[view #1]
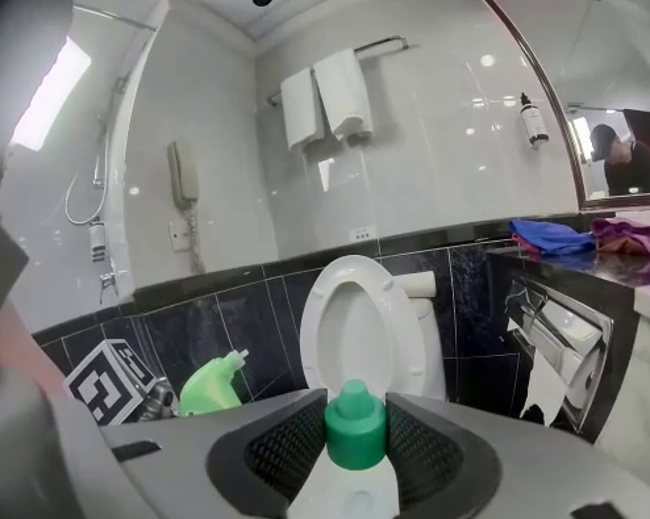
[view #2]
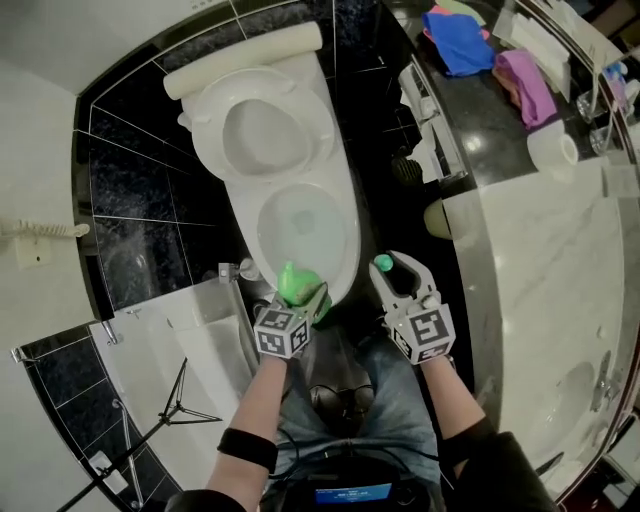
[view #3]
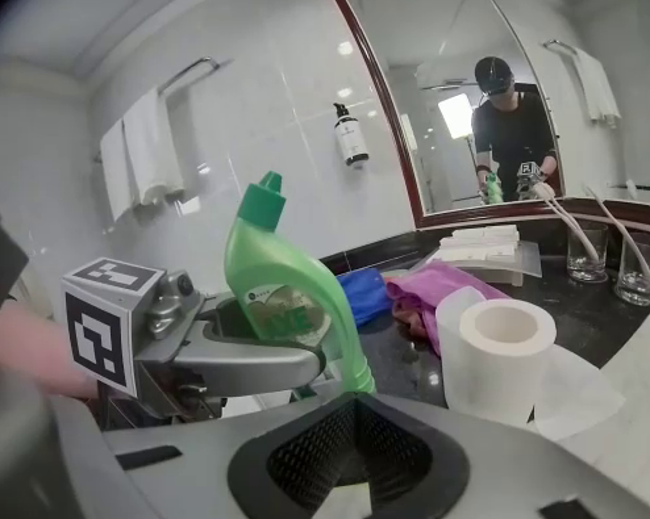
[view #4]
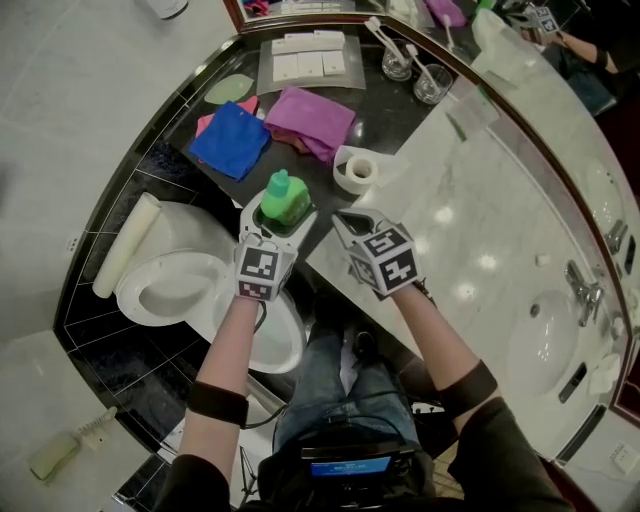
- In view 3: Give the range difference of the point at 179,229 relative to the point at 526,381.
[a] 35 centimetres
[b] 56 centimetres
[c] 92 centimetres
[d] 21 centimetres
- [b]
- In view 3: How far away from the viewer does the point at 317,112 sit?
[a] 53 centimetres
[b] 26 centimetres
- [a]
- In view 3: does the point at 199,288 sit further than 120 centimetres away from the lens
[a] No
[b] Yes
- [a]
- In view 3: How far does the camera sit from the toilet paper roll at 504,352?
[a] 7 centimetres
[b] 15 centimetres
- [a]
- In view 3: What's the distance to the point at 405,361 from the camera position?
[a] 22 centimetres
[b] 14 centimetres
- [a]
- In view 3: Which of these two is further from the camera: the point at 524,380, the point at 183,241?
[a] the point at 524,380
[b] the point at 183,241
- [b]
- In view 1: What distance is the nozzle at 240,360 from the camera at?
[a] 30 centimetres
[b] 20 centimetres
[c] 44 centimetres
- [b]
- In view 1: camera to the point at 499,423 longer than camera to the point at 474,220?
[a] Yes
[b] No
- [b]
